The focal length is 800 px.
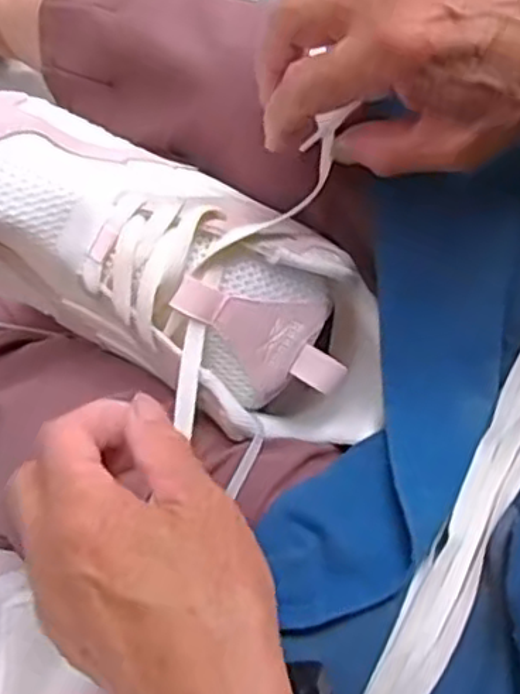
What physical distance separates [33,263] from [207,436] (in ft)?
0.363

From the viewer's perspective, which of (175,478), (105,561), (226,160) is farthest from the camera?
(226,160)

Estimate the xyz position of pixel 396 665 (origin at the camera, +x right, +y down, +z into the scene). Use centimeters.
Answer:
(5.7, 13.3, 34.0)

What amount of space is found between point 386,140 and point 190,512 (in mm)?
160

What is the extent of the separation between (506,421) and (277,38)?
19.8 cm

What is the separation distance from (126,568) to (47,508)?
3.9 cm

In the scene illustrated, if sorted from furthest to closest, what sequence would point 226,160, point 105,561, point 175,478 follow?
point 226,160
point 175,478
point 105,561

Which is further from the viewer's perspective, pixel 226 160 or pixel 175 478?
pixel 226 160

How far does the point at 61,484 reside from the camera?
0.870 feet

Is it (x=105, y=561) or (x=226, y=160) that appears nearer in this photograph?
(x=105, y=561)

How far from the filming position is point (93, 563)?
24.8 centimetres

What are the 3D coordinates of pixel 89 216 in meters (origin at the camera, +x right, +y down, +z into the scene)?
(-0.072, -0.055, 0.338)

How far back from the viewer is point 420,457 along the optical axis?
14.66 inches

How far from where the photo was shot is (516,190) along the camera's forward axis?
14.27 inches

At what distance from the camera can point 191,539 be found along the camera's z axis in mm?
253

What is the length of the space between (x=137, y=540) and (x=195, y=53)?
26.0 centimetres

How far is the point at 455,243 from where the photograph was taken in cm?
37.6

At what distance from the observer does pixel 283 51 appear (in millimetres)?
312

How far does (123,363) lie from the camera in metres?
0.405

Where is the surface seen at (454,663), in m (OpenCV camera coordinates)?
(0.082, 0.134, 0.345)

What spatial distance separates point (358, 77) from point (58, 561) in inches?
7.58

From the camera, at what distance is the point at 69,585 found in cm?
25.2
